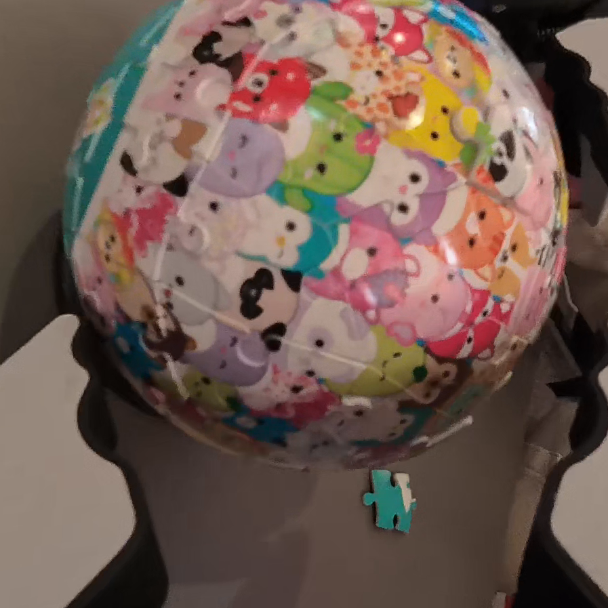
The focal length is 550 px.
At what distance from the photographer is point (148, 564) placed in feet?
0.232

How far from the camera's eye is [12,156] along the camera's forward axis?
0.572ft

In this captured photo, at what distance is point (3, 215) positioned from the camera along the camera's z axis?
0.168m

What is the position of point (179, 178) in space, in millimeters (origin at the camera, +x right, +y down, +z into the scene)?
(-21, -21, 101)

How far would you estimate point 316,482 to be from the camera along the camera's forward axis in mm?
225

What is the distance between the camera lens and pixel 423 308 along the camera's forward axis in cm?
10.0

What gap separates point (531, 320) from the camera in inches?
4.57

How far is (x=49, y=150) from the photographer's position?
0.182 metres

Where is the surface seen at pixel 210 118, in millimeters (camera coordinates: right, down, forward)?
(-16, -32, 101)

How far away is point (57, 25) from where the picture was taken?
19.6cm

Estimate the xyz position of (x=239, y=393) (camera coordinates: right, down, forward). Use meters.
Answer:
(-0.012, 0.018, 0.107)

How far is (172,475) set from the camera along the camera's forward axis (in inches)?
7.18
